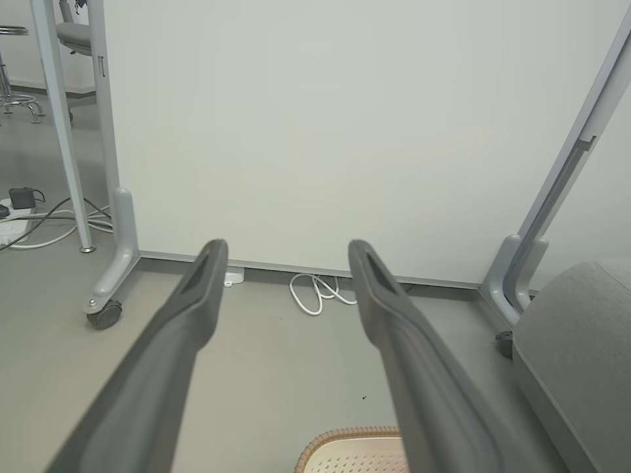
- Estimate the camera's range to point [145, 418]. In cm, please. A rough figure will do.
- 6cm.
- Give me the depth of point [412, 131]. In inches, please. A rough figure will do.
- 26in.
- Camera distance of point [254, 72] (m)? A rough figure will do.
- 0.59m.
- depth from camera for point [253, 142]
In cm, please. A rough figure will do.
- 66cm.
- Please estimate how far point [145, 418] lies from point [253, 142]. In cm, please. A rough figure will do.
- 65cm.
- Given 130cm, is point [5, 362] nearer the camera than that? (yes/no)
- Yes.
